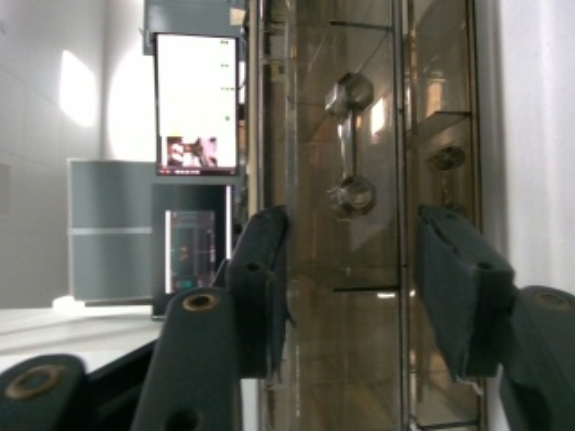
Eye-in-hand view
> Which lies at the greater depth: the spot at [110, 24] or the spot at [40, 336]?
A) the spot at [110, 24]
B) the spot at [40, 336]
A) the spot at [110, 24]
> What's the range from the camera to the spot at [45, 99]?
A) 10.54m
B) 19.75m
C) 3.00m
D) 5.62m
C) 3.00m
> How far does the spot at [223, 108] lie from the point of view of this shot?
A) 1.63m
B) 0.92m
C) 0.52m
A) 1.63m
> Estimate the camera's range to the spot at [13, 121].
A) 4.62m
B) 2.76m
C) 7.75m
B) 2.76m
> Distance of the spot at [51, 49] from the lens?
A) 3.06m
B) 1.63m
A) 3.06m
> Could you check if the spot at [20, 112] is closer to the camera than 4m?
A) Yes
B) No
A) Yes
